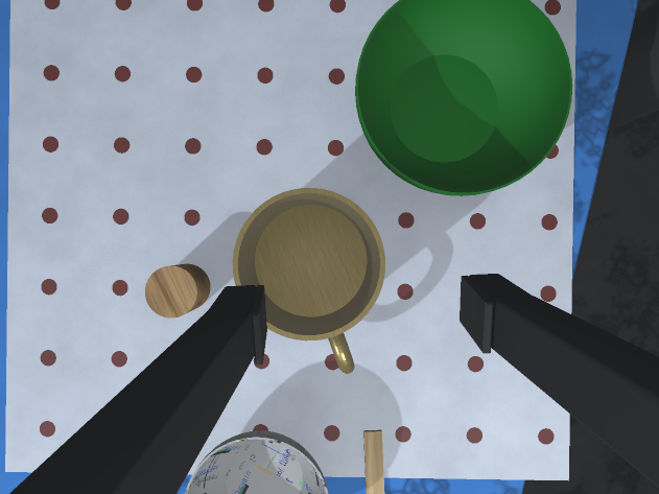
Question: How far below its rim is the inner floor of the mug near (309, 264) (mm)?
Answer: About 86 mm.

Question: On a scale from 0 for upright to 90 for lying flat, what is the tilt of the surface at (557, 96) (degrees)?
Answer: About 11 deg.

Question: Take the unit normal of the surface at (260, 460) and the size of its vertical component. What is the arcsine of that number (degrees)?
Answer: About 90 deg.

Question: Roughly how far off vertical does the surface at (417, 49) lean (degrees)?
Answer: About 50 deg.

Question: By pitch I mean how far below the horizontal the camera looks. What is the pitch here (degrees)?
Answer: About 89 deg.

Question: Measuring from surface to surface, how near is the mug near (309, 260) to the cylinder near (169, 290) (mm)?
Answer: About 33 mm.

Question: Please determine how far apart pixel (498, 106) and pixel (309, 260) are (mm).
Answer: About 181 mm.

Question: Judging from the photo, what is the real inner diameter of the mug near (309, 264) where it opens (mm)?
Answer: About 85 mm.

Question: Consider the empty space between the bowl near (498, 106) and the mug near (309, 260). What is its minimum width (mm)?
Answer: About 35 mm.

